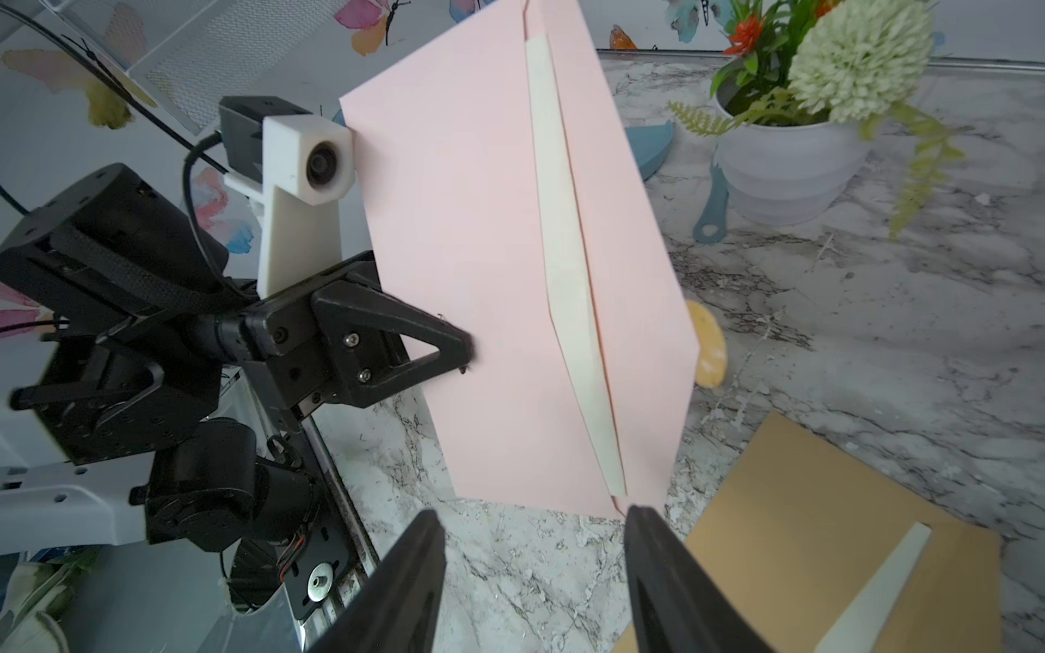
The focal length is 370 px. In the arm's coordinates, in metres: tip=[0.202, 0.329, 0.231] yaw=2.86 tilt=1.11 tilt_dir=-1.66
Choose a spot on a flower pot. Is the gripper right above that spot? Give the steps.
Flower pot: at (791, 164)
Spot straight below the gripper: (638, 578)
Error right in the image: about 0.170 m
Error up in the image: about 0.249 m
Image right, in the arm's axes = (cos(yaw), sin(yaw)) = (cos(2.86), sin(2.86)) = (-0.961, 0.278)
Image up, in the arm's axes = (-sin(yaw), cos(yaw)) = (-0.278, -0.961)
Move = error right * image right + error up * image up = 0.170 * (-0.961, 0.278) + 0.249 * (-0.278, -0.961) = (-0.233, -0.192) m
New position = tip + move = (0.202, 0.329) + (-0.233, -0.192) = (-0.031, 0.137) m
Distance to move = sqrt((-0.233)^2 + (-0.192)^2) = 0.302 m
Lined up (within 0.02 m)? 0.302 >= 0.02, so no
